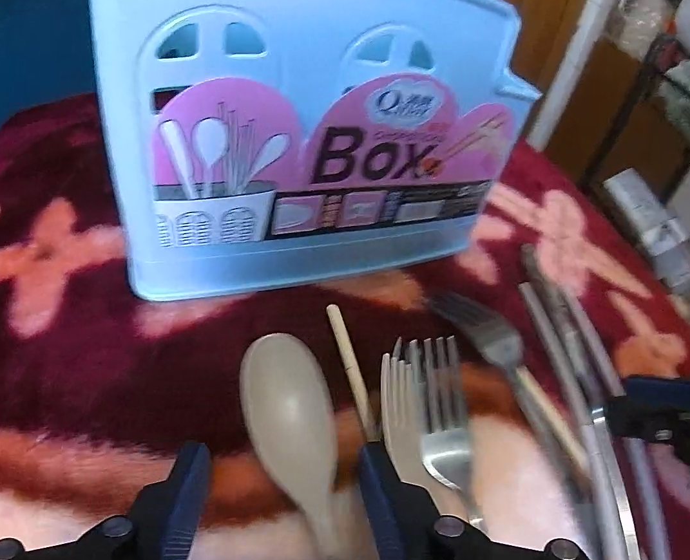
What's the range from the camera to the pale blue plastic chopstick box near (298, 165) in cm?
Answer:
roughly 13.7 centimeters
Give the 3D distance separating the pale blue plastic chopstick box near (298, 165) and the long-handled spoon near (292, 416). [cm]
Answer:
roughly 8.6 centimeters
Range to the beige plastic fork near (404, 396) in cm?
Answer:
roughly 13.5 centimeters
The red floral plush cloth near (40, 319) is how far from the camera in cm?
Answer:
roughly 13.5 centimeters
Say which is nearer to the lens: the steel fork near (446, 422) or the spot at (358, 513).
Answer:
the spot at (358, 513)
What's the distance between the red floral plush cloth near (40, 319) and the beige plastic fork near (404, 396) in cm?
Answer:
roughly 15.5 centimeters
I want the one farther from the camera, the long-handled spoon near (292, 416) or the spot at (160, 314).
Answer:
the spot at (160, 314)
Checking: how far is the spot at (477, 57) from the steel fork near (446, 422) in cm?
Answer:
roughly 13.7 centimeters
